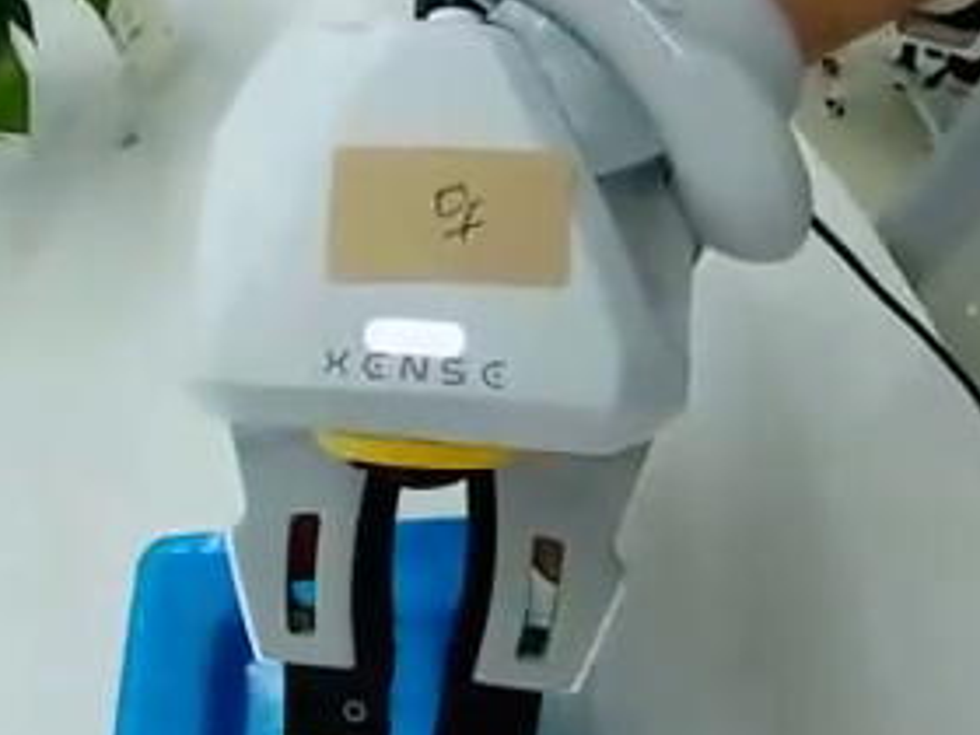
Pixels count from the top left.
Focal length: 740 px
The tan label sits 75 mm from the camera.
The physical length of the tan label comes to roughly 26 mm.
